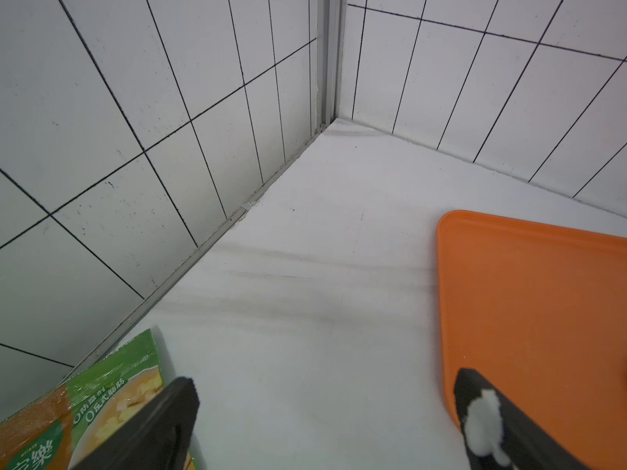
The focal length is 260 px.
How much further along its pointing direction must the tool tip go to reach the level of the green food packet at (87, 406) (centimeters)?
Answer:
6.6 centimeters from the fingertips.
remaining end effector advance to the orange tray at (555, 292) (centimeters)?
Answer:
Estimated 15.2 centimeters.
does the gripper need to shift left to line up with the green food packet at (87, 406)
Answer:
Yep
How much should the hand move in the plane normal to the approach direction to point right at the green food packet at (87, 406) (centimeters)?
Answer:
It's 17.5 centimeters left and 11.9 centimeters down in the gripper's frame.
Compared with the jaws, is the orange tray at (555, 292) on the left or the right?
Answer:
Going by the photo, right.
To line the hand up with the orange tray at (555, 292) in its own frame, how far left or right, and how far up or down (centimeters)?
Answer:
The alignment correction needed for the orange tray at (555, 292) in the tool frame is 25.2 centimeters right and 8.3 centimeters down.
